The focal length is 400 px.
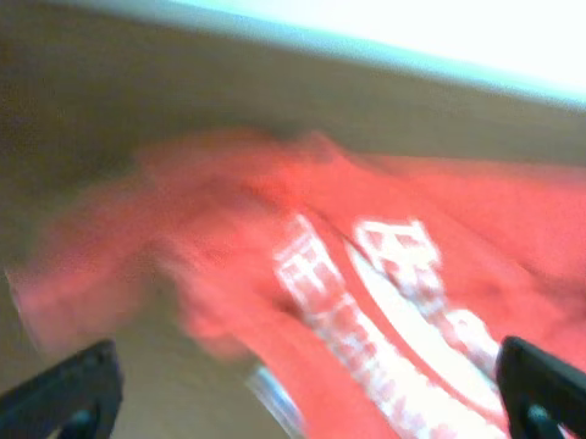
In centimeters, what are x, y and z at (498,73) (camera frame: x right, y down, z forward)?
(19.2, -13.7, 35.9)

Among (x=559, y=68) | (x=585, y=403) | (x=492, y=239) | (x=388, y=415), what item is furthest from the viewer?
(x=559, y=68)

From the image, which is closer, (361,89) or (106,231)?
(106,231)

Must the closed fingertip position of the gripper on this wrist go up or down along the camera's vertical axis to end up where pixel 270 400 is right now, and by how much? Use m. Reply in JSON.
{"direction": "down", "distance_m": 0.094}

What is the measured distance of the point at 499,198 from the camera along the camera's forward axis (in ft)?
1.057

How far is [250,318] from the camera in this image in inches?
11.78

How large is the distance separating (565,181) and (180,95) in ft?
1.146

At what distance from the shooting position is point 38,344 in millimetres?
300

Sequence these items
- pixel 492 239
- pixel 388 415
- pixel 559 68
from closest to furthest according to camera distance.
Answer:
pixel 388 415
pixel 492 239
pixel 559 68

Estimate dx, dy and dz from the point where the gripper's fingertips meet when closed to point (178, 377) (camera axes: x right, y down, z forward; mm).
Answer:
(-85, 80, 192)

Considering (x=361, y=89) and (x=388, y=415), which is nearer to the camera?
(x=388, y=415)

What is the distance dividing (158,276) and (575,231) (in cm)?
33.7

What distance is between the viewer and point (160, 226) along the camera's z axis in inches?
12.90

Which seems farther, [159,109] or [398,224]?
[159,109]

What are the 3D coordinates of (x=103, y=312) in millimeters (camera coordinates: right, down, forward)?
(-143, 71, 306)

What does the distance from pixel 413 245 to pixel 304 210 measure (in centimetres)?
9.2

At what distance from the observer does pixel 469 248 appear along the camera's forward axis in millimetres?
309

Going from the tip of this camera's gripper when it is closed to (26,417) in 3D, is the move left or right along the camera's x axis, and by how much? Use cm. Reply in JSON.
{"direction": "left", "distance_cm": 4.8}

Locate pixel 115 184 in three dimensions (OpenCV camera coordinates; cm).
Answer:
(-15.0, -3.0, 34.3)

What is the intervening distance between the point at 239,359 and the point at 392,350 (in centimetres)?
11.1

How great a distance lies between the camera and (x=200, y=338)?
0.970 feet

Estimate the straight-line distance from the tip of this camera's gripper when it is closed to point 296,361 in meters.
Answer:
0.204

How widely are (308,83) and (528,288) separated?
25.7cm

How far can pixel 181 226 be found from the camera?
0.327 metres

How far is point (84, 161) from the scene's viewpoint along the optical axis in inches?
13.84

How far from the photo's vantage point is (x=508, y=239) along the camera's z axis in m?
0.310

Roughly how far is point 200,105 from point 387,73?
17.6 centimetres
